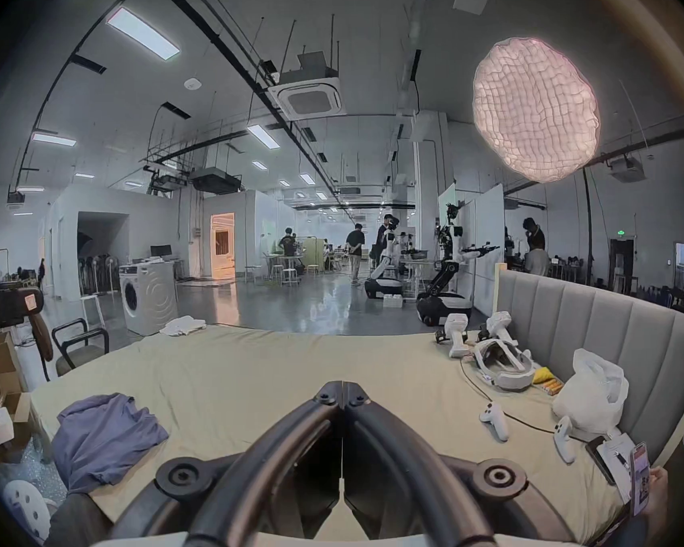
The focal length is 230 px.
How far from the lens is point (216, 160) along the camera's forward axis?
247.43 inches

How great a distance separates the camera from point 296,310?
3.600 meters

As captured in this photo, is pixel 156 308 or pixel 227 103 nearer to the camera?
pixel 156 308

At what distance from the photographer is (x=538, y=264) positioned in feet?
8.036

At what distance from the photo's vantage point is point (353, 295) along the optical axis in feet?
15.263

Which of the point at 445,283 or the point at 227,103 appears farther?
the point at 227,103

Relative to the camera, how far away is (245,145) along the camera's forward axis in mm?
6462

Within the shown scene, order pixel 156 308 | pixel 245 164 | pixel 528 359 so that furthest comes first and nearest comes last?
1. pixel 245 164
2. pixel 156 308
3. pixel 528 359

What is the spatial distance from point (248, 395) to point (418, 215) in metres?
6.066

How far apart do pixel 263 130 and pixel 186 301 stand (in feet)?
12.368

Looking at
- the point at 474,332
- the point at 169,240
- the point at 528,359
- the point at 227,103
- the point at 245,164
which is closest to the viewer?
the point at 528,359

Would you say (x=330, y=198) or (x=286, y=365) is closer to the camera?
(x=286, y=365)

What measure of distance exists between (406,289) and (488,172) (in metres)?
5.320

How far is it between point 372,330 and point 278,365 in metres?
1.938

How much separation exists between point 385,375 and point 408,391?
0.132 metres

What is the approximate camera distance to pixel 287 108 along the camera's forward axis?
2954 mm

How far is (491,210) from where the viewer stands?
2.519 m

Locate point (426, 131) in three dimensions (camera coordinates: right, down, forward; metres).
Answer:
(1.743, -2.993, 3.997)

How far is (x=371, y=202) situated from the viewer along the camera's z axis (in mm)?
7765

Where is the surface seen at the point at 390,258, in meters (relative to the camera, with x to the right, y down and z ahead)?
(0.916, -0.293, 4.252)

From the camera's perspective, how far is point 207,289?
5.136 meters

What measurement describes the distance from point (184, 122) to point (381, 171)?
22.370ft

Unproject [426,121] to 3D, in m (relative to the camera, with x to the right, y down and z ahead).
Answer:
(1.611, -2.966, 3.615)
